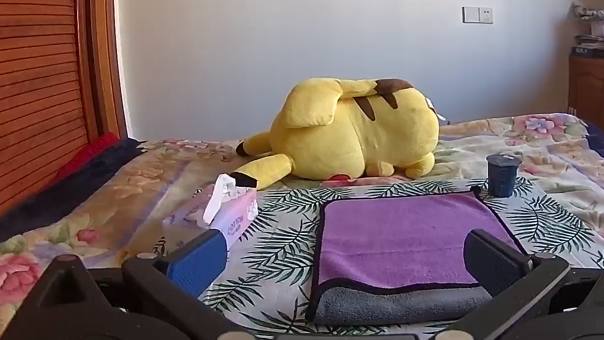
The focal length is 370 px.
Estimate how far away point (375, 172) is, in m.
0.81
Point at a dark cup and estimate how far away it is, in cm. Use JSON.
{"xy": [502, 167], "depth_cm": 61.3}
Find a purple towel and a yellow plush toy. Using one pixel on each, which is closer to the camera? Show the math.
Purple towel: at (389, 256), depth: about 46.3 cm
Yellow plush toy: at (334, 127), depth: about 77.7 cm
Compare the depths: 46.3 < 77.7
Closer to the camera: purple towel
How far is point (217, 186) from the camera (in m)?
0.50
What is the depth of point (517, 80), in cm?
179.3
